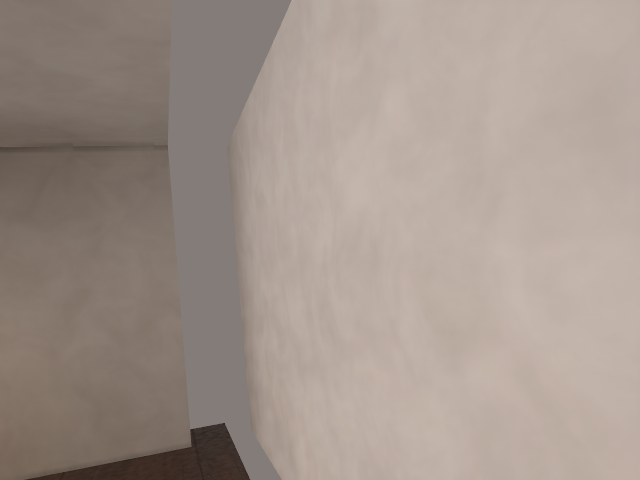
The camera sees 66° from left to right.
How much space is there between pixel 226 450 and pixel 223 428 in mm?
645

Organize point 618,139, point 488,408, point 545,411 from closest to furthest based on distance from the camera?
point 618,139 → point 545,411 → point 488,408

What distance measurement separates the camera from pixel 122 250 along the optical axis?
4.251 metres

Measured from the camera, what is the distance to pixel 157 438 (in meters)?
4.195

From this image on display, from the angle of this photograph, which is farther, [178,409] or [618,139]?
[178,409]

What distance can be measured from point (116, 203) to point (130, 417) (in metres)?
1.831

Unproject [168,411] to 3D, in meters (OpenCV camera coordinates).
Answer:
(-1.310, 1.483, 4.241)

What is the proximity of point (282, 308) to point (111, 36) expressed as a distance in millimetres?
1743

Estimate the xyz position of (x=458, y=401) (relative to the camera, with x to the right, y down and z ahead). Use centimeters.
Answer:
(34.7, 40.4, 122.8)

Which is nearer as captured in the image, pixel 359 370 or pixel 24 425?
pixel 359 370

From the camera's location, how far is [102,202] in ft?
13.905

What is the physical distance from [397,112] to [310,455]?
6.425 ft

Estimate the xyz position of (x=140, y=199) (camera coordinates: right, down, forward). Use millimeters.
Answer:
(-1587, -358, 4335)

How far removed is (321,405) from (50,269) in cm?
287.3

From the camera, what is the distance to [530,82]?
919 mm

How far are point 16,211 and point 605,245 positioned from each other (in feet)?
14.420

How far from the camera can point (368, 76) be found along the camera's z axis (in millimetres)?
1590

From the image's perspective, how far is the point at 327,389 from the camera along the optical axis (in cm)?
225.2

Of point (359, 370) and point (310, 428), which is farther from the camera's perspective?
point (310, 428)

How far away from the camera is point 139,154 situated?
4.368 m

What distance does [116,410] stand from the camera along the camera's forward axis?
4.119m

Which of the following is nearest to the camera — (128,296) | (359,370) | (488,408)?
(488,408)

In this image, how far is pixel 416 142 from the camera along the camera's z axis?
1.331 m
